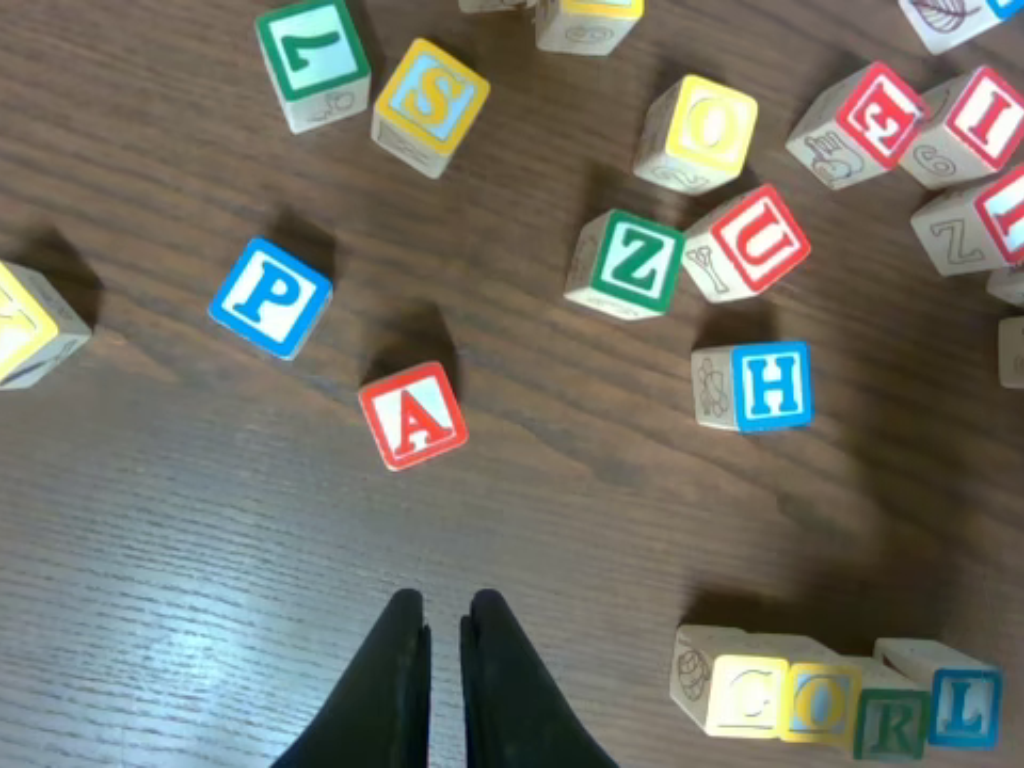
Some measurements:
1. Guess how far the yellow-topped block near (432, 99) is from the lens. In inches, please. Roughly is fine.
It's roughly 9 in from the lens.
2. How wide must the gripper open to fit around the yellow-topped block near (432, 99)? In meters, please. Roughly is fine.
Looks like 0.03 m.
